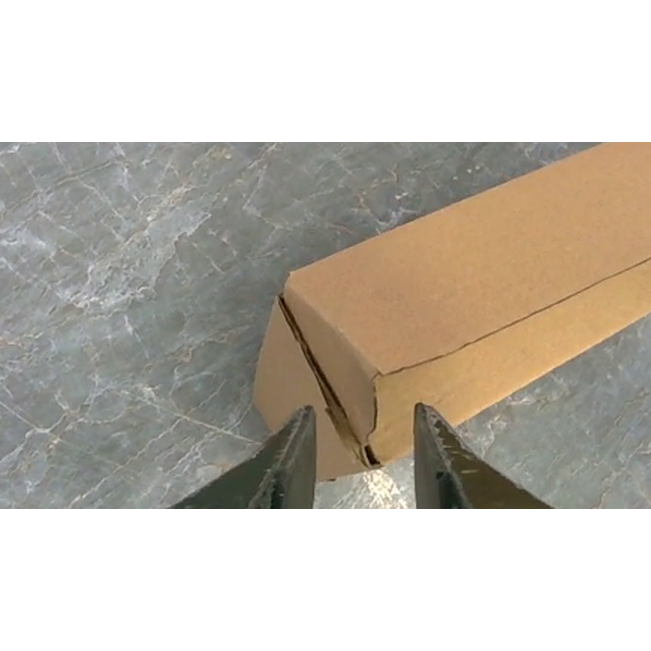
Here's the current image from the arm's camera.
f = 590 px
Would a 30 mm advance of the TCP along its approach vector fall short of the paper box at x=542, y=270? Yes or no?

yes

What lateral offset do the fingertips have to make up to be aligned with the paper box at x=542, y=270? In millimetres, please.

58 mm right

